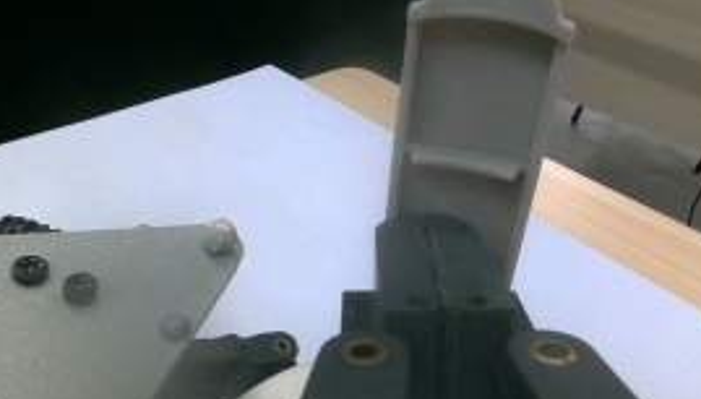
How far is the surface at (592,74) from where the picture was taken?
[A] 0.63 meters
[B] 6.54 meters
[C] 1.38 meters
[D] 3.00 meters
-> C
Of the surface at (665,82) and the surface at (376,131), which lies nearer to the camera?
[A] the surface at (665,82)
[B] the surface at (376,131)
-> B
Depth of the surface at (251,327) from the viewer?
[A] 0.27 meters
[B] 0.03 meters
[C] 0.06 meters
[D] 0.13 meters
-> A
